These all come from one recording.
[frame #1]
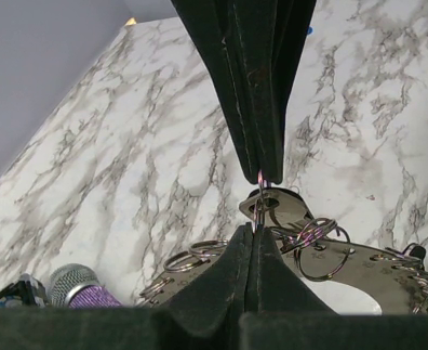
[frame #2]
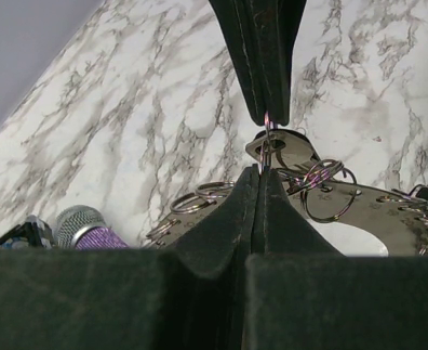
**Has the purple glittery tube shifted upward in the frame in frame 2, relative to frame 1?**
yes

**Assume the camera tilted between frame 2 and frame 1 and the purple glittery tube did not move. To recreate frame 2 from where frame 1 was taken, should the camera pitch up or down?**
down

